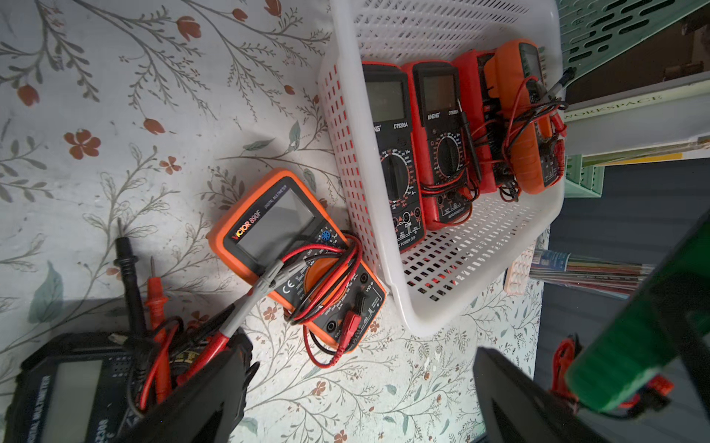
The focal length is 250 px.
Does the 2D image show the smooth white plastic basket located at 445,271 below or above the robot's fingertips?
In the 2D image, the smooth white plastic basket located at 445,271 is above the robot's fingertips.
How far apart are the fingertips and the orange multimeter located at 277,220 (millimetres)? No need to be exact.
124 millimetres in a straight line.
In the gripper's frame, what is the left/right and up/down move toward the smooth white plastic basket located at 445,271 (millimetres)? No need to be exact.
Move the gripper 96 millimetres right and 75 millimetres down.
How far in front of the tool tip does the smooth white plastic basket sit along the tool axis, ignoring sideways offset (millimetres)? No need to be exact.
150 millimetres along the approach axis.
